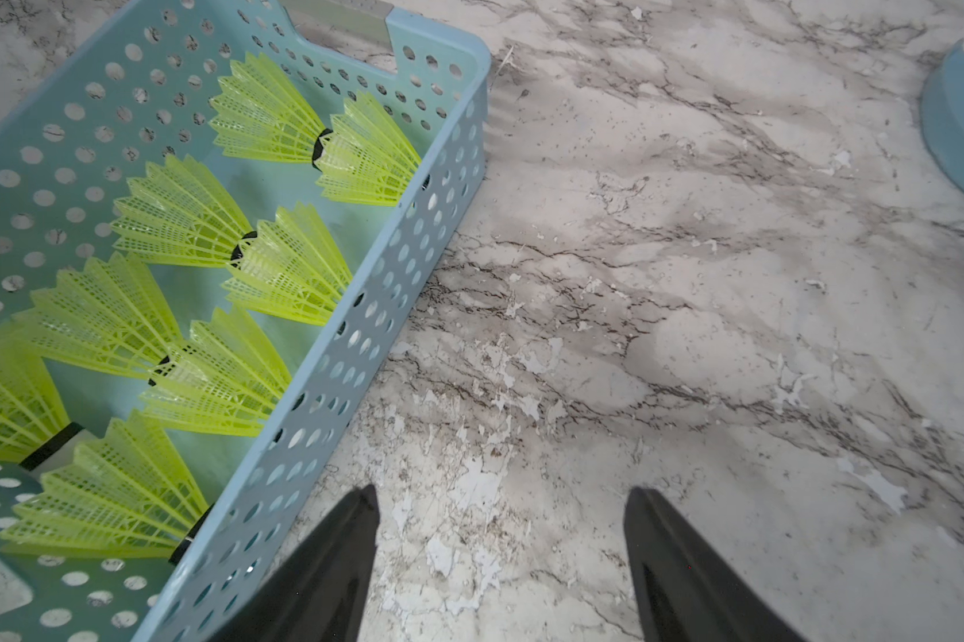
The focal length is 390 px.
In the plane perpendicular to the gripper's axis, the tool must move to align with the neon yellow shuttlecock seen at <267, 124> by 5.4 inches to the left and 2.8 inches up.
